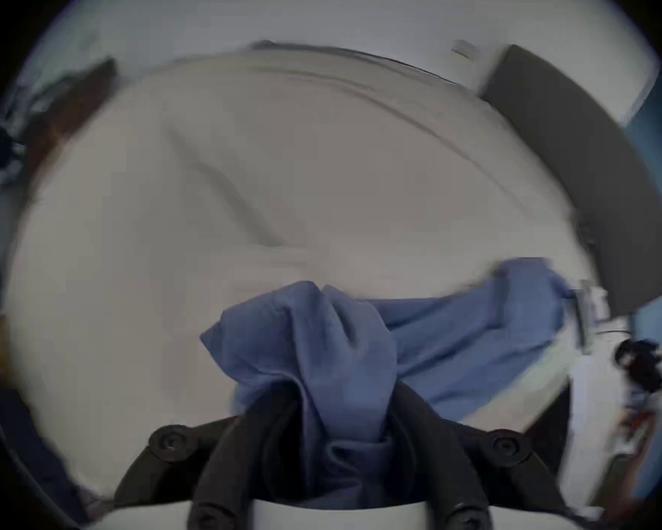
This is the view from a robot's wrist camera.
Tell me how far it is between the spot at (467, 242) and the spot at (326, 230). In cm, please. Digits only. 18
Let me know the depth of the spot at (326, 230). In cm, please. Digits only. 22
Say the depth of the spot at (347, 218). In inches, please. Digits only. 9
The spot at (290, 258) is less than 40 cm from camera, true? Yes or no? yes
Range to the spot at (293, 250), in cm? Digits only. 21
